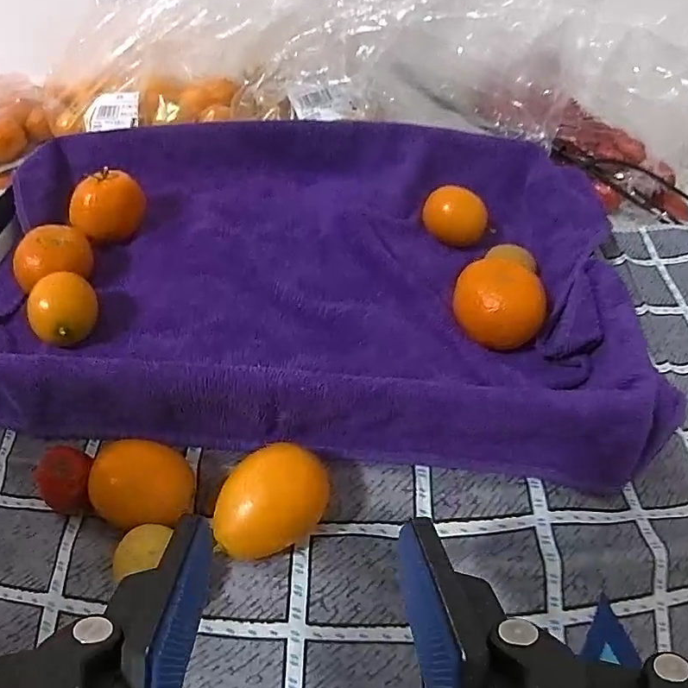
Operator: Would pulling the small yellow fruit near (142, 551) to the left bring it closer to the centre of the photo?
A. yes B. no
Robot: B. no
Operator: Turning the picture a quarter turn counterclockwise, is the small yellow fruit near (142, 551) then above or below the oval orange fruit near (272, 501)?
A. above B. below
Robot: B. below
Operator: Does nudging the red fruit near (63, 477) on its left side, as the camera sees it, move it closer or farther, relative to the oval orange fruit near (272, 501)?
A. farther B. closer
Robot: B. closer
